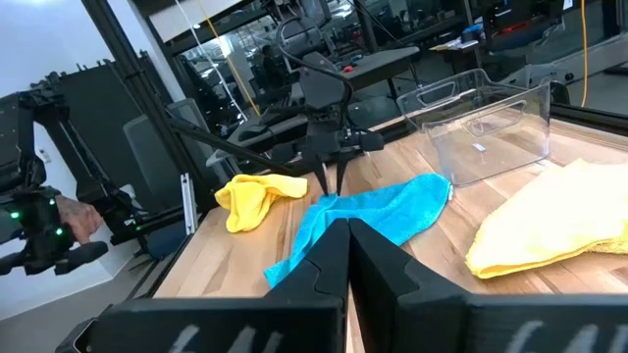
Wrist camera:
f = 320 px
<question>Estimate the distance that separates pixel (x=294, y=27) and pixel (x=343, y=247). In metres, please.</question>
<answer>0.489 m</answer>
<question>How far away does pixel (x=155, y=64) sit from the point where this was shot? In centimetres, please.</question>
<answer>219.9 cm</answer>
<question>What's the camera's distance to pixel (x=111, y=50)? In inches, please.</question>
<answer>25.6 in</answer>
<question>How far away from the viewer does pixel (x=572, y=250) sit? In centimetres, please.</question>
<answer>27.8 cm</answer>
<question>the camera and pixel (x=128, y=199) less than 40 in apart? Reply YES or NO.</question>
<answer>YES</answer>
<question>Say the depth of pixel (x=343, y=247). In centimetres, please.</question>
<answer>8.0 cm</answer>
